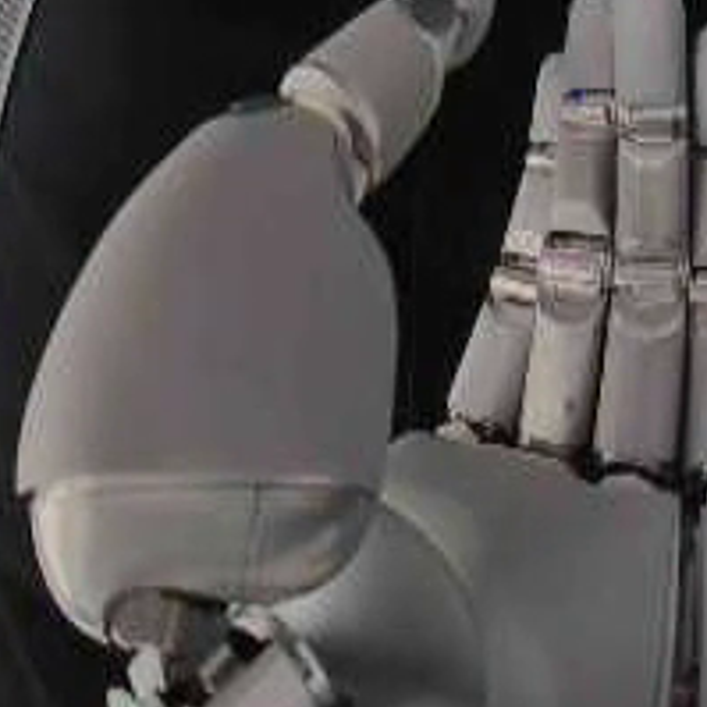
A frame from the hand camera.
Q: Could you estimate how far the point at (x=197, y=65) is from the camera (mm)? Tell me briefly.
A: I'd estimate 849 mm.
Q: Which object, the point at (x=33, y=150) or the point at (x=285, y=26), has more distance to the camera? Tell me briefly.
A: It's the point at (x=33, y=150).
Q: What distance separates the point at (x=58, y=51) from the camera (mm)? Tell me briefly.
A: The camera is 1158 mm from the point at (x=58, y=51).
Q: What's the spatial distance between the point at (x=94, y=19) and the point at (x=197, y=65) (mm)? Tell me briefly.
A: Straight line: 519 mm.
Q: Any idea how far the point at (x=143, y=8) is from the point at (x=285, y=26) (mm)? Tell me briefly.
A: Approximately 472 mm.
Q: Depth reading at the point at (x=143, y=8) (mm)? Tell me briefly.
A: 958 mm, roughly.
